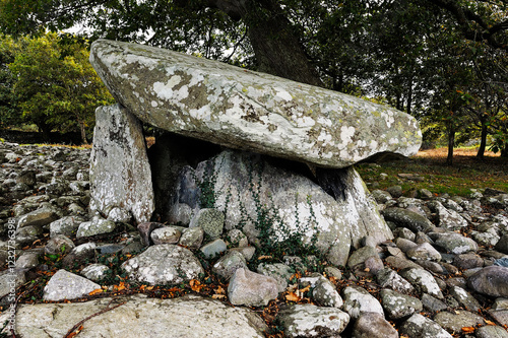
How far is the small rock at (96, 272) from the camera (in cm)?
331.1
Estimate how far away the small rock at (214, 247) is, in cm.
395.9
